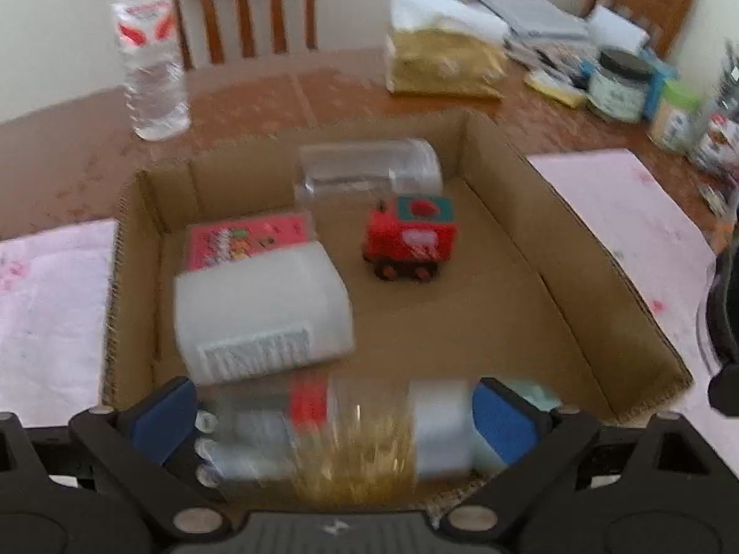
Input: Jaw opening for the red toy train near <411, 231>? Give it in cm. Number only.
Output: 5.1
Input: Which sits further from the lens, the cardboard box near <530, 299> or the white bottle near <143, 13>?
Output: white bottle
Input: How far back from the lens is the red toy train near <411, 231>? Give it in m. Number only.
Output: 0.259
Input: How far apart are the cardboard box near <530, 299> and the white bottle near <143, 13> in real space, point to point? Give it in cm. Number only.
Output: 39.0
